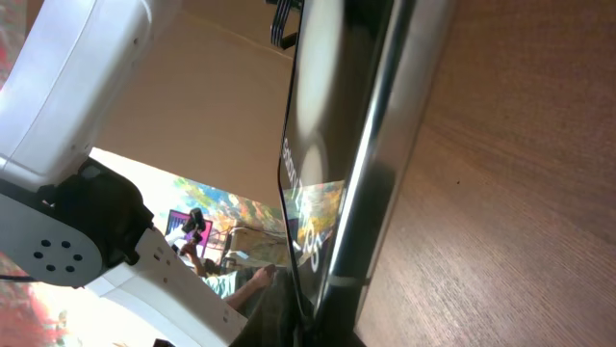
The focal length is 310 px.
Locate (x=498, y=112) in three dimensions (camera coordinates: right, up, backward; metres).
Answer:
(0.203, 0.064, -0.327)

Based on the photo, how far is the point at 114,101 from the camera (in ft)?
0.78

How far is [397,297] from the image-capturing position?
387mm

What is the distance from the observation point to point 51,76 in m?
0.20

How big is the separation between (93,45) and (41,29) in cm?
3.0

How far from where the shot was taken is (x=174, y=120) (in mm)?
800

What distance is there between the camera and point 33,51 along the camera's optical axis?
0.648ft

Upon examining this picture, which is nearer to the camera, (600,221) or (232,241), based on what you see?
(600,221)

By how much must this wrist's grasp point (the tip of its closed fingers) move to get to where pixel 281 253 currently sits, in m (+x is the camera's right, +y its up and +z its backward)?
(-0.198, -0.643, -2.515)

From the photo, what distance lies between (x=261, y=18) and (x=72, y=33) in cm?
64.1

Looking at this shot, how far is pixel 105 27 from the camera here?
0.20 metres

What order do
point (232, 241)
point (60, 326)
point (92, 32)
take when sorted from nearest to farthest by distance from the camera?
1. point (92, 32)
2. point (232, 241)
3. point (60, 326)

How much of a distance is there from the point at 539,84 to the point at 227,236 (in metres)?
2.47

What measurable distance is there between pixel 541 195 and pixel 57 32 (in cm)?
37.2

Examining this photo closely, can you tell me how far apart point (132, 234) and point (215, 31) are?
24.91 inches

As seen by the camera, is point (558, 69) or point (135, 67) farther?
point (558, 69)

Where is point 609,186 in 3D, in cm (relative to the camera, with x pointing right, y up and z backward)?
(21.0, -0.9, -21.3)

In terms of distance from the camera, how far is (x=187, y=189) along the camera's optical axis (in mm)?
2659

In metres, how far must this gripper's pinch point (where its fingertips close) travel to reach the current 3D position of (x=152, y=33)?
0.21

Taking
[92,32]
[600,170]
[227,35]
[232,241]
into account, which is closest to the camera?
[92,32]

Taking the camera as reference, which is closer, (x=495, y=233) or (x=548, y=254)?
(x=548, y=254)

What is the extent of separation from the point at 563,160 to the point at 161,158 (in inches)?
32.46

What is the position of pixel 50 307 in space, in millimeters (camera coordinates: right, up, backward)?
(-2480, -1315, -3013)

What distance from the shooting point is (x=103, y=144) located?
0.79m

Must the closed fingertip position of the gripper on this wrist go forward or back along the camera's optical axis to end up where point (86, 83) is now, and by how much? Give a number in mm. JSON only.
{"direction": "forward", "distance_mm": 113}

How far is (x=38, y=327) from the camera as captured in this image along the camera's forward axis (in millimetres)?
3038

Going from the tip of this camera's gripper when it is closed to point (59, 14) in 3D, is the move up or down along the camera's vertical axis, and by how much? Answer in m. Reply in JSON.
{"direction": "up", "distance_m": 0.132}
